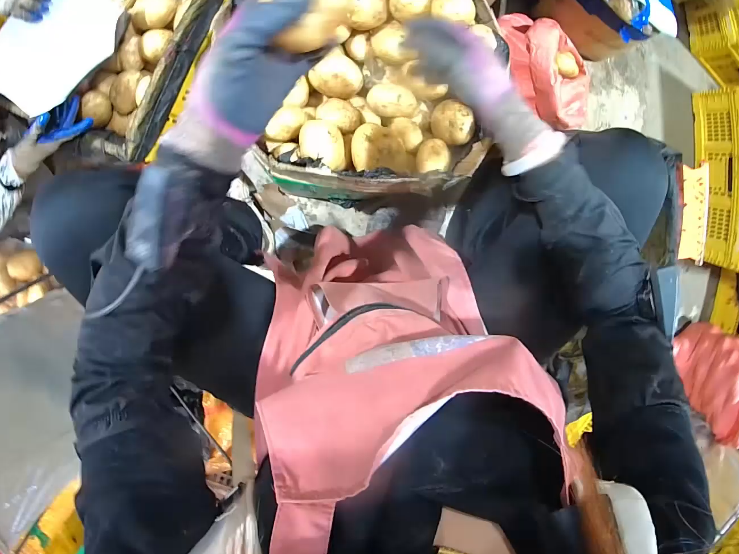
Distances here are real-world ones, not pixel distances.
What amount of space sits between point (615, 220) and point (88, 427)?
0.494m

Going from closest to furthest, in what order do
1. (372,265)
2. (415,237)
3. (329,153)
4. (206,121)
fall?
(206,121) < (329,153) < (415,237) < (372,265)

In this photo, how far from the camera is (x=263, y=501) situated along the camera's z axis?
0.180 meters

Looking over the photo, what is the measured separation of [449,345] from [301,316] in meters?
0.206

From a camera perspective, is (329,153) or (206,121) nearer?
(206,121)

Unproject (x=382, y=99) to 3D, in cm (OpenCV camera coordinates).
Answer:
(2.5, -28.5, 51.3)

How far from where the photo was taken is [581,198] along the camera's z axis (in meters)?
0.273

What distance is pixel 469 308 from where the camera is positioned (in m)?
0.434

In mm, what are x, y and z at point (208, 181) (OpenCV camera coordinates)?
(-111, -66, 220)

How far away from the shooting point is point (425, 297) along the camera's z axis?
1.493ft

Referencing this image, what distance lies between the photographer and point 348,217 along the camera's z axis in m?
0.753

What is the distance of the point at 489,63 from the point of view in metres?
0.271

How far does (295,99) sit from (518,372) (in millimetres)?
505

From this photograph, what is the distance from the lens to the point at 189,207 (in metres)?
0.204

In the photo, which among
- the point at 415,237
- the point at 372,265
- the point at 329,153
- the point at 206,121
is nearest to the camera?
the point at 206,121

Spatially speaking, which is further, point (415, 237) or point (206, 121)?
point (415, 237)

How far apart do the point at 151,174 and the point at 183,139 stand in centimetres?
4.7

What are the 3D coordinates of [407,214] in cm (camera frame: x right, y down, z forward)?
(8.4, -13.4, 74.9)

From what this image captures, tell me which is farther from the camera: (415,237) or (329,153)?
(415,237)

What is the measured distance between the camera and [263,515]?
0.171 m

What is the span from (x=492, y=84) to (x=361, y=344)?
29.6 centimetres

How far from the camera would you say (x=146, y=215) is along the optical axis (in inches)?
7.09

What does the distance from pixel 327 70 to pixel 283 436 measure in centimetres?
51.5
